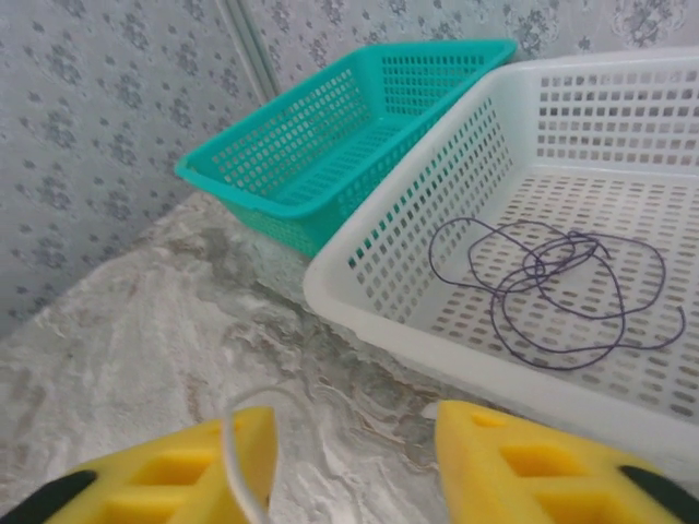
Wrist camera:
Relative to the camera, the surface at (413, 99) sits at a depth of 0.609 m.
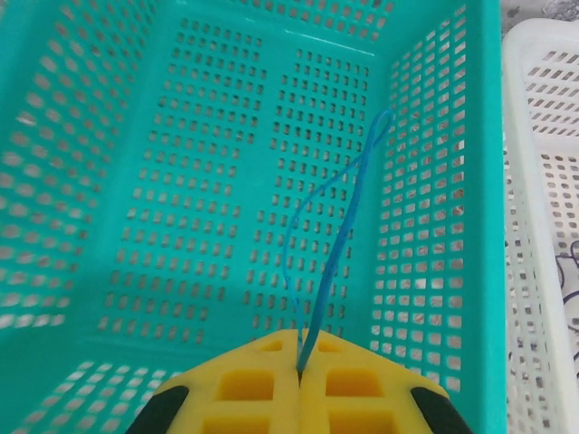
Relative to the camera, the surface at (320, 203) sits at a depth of 0.281 m.
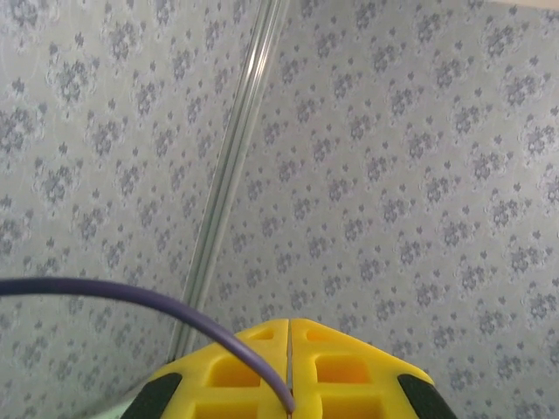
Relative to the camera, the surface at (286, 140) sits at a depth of 0.722 m.
